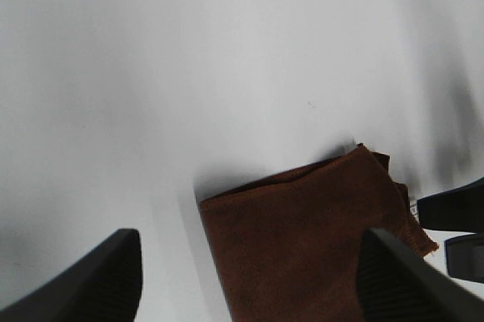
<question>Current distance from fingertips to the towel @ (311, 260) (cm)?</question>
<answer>19 centimeters</answer>
